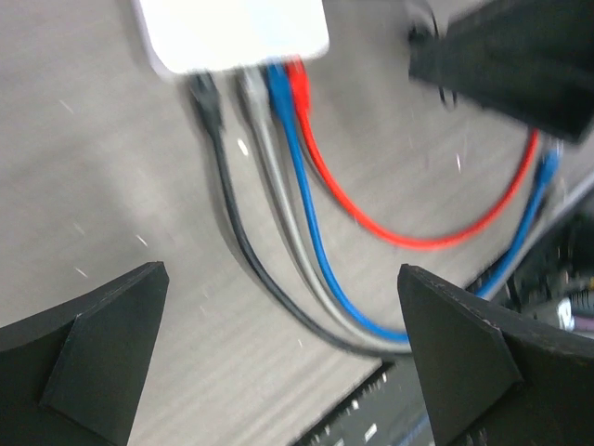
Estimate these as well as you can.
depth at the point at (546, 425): 0.067 meters
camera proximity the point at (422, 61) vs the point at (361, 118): the point at (422, 61)
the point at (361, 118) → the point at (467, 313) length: 0.216 meters
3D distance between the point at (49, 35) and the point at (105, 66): 0.028 meters
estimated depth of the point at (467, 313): 0.096 meters
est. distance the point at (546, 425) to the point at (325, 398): 0.240 meters
